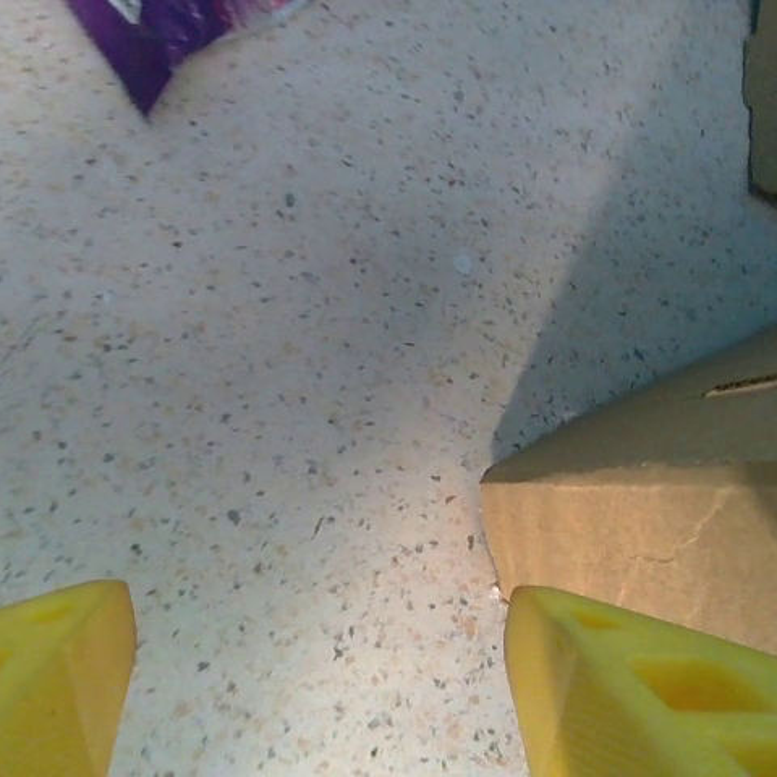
Query: Is the left half of the image free of the part of the purple berry bag at [143, 36]?
Result: No
Query: Should a person facing the camera turn right to look at the purple berry bag at [143, 36]?
Result: Yes
